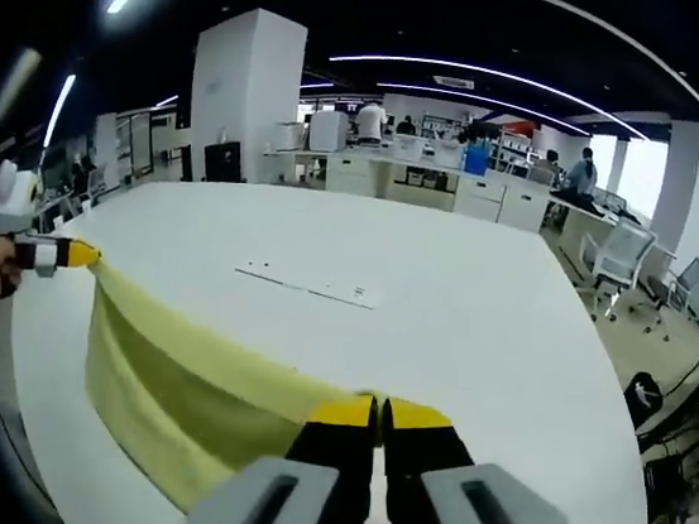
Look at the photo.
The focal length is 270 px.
Input: Let me know the depth of the surface at <406, 240>. Roughly is fine. Tell me briefly.
Output: Approximately 0.65 meters.
Input: what depth is the surface at <293, 317> at
Roughly is fine. Tell me briefly.
Output: About 0.39 meters.
Input: How far is it from the template at <311, 284> over to the surface at <293, 317>? Roughly is fine. Tell me briefly.
Output: Somewhere around 0.09 meters.
Input: Range to the bench at <488, 330>? Roughly is fine. Tell me briefly.
Output: Roughly 0.37 meters from the viewpoint.
Input: What depth does the camera see the template at <311, 284> at? Roughly is fine. Tell me briefly.
Output: It's roughly 0.46 meters from the lens.
Input: Give me the depth of the surface at <300, 59>. Roughly is fine. Tell me briefly.
Output: 2.67 meters or so.
